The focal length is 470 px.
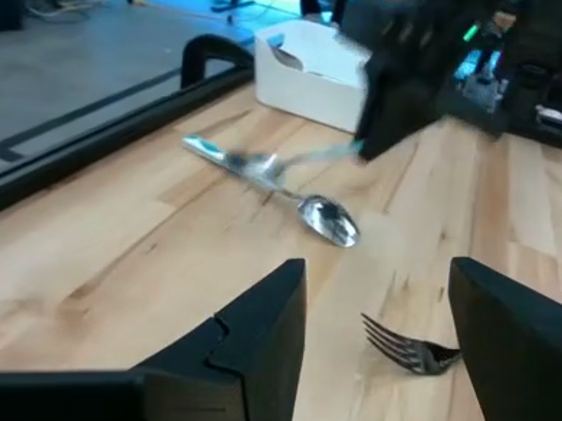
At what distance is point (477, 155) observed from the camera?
549 millimetres

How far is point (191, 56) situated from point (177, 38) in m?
3.112

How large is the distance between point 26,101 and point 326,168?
7.488ft

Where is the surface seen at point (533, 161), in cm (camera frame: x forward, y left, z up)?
(56.1, -32.5, 6.3)

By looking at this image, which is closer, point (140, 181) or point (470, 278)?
point (470, 278)

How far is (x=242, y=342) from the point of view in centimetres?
6.8

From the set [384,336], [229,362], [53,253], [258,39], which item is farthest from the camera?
[258,39]

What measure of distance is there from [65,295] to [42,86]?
2.535 m

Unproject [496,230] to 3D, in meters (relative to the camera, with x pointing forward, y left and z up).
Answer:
(0.414, -0.201, -0.019)

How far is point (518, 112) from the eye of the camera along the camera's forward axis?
0.622 m

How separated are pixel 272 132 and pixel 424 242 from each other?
22.0cm

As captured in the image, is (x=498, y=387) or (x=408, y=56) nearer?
(x=498, y=387)

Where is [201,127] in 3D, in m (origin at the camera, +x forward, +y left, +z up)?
(0.507, 0.082, 0.089)

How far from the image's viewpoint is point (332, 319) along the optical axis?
30.2cm

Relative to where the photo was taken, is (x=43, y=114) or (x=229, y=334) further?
(x=43, y=114)

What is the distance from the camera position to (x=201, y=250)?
0.343 metres

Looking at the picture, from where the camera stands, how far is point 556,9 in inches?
20.73

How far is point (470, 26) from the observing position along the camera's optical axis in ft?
1.081

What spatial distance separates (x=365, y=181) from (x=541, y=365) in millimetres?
398

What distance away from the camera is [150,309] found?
0.293 metres

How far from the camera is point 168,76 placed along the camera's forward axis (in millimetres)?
2863

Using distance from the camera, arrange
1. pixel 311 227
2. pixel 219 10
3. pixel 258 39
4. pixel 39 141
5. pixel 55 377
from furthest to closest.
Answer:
pixel 219 10 > pixel 39 141 > pixel 258 39 > pixel 311 227 > pixel 55 377

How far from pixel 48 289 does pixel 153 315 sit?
65 mm
